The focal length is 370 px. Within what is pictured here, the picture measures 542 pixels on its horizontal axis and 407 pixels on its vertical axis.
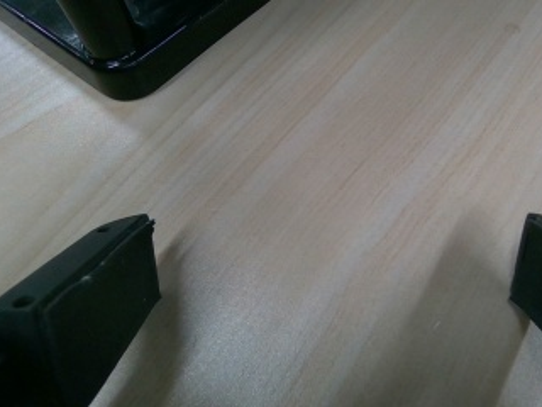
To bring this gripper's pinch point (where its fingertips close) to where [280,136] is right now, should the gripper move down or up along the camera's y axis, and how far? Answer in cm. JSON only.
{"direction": "up", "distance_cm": 2.9}

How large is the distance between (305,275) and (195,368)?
0.035 m

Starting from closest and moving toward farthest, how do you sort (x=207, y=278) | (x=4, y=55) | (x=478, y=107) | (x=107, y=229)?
1. (x=107, y=229)
2. (x=207, y=278)
3. (x=478, y=107)
4. (x=4, y=55)

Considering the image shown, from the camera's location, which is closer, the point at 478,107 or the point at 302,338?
the point at 302,338

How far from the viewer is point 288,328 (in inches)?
3.67

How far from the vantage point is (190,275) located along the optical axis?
0.331 ft

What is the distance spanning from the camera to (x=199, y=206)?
11.0cm

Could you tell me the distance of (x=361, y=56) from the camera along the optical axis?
0.438ft

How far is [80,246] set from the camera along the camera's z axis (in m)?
0.072

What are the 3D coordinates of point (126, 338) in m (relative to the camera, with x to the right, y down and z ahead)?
(-0.029, 0.027, 0.075)

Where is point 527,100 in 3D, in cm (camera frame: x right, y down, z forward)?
(9.0, -3.6, 12.1)

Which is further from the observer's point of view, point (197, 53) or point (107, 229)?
point (197, 53)

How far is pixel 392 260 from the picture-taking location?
0.099m

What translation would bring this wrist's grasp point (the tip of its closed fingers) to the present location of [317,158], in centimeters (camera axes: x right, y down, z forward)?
(-0.4, -2.2, 0.2)

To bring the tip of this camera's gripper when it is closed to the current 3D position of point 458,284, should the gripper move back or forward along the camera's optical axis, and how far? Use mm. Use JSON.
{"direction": "back", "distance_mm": 17}

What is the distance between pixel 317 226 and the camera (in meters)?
0.105

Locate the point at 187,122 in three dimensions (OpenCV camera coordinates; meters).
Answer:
(-0.027, -0.027, 0.123)

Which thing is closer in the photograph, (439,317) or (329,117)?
(439,317)

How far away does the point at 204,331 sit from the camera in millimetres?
94

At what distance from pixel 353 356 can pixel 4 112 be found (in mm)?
135

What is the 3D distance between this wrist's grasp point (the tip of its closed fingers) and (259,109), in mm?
46

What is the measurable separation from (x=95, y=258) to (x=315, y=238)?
0.185ft

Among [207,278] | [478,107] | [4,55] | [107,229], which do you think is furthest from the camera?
[4,55]

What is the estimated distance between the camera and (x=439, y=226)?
0.103 m

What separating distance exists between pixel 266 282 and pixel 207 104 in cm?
6.5
